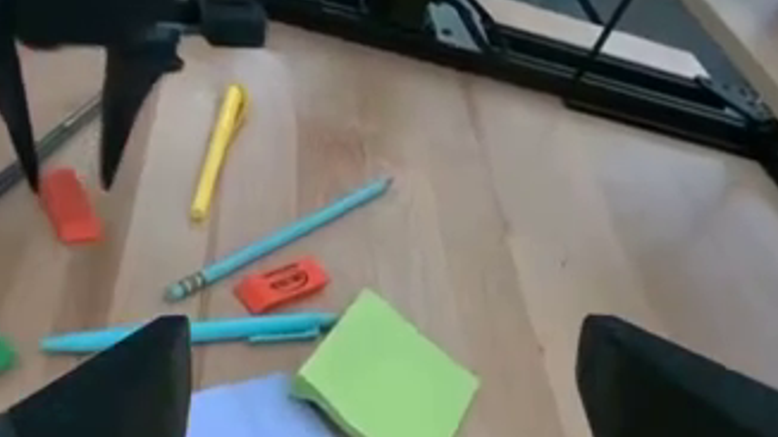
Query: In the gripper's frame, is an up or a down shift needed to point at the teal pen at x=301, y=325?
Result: Move down.
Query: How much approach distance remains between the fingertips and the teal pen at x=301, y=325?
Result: Looks like 0.244 meters.
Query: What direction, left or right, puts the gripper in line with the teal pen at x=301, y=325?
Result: Left, as far as I can tell.
